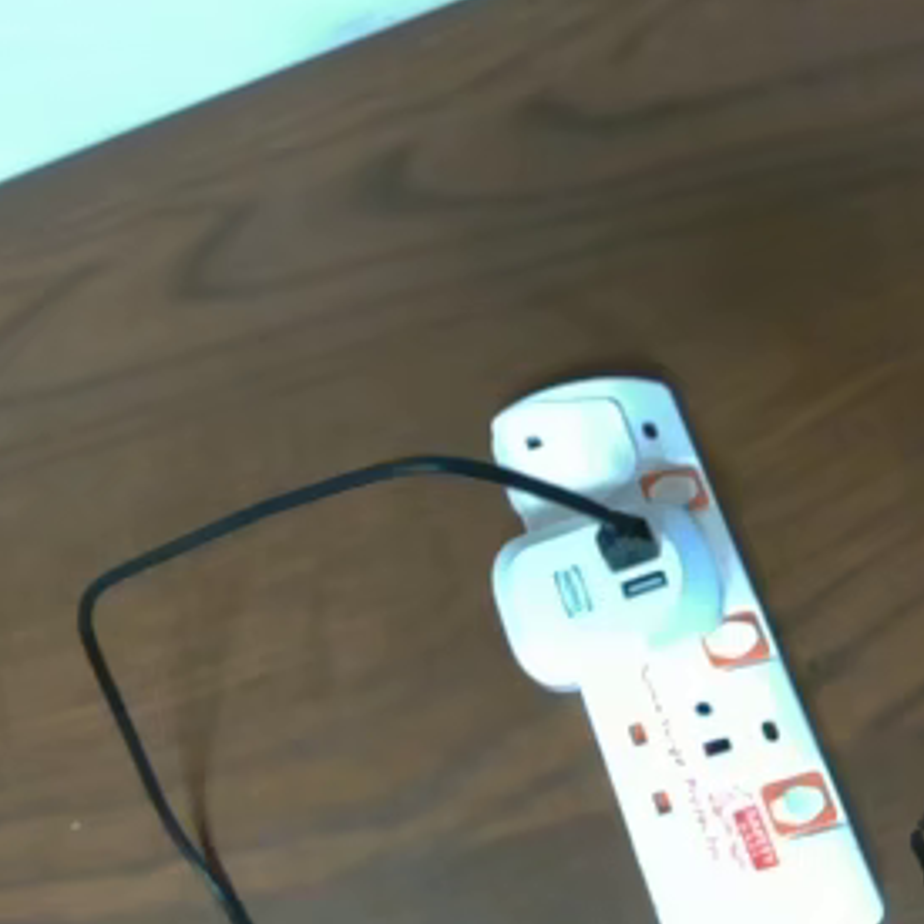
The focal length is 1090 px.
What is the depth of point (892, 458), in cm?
38.5
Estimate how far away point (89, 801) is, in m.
0.421
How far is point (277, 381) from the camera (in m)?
0.456
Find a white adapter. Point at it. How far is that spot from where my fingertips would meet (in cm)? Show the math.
Where the fingertips would meet: at (353, 879), depth ≈ 9.5 cm
White adapter: at (640, 623), depth ≈ 33.1 cm
Ahead = object depth − fingertip depth = 33.1 − 9.5 = 23.6 cm
Right of the fingertips ≈ 8.6 cm
Down from the fingertips ≈ 0.9 cm
Total distance = √(ahead² + right² + down²) = √(23.6² + 8.6² + 0.9²) = 25.1 cm
